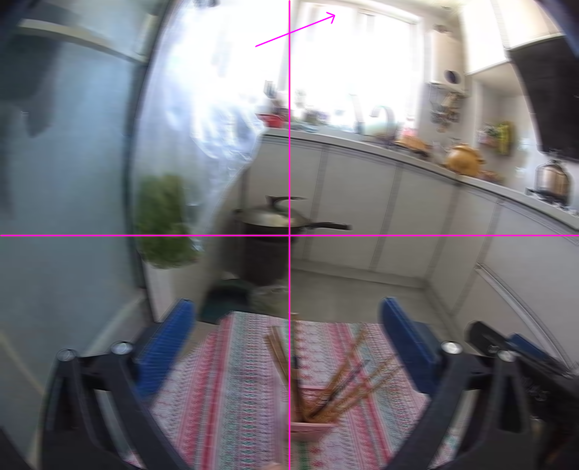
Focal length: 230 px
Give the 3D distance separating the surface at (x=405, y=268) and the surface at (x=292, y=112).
about 1.35 meters
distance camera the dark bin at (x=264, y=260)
about 1.02 meters
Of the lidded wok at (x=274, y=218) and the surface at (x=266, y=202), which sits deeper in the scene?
the surface at (x=266, y=202)
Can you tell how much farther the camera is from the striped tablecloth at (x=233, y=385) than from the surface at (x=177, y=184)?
about 0.17 meters
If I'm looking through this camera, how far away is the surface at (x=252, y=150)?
about 0.29 meters
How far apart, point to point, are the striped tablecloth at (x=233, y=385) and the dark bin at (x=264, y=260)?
about 0.67 meters
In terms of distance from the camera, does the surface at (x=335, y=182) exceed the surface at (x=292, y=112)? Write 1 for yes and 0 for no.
0
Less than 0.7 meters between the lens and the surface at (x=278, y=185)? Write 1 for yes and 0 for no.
0
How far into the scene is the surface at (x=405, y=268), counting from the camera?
about 1.26 meters
